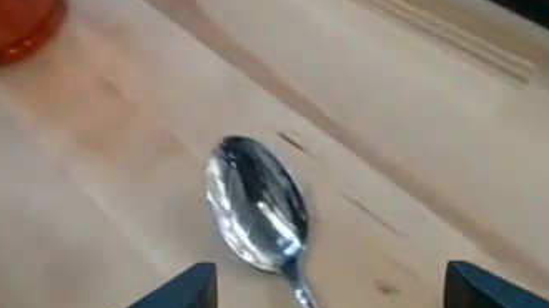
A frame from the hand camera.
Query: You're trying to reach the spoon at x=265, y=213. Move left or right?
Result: Left
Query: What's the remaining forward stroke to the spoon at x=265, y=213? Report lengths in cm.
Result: 8.7 cm
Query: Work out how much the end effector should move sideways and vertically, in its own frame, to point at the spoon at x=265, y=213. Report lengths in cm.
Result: 1.9 cm to the left and 2.1 cm down
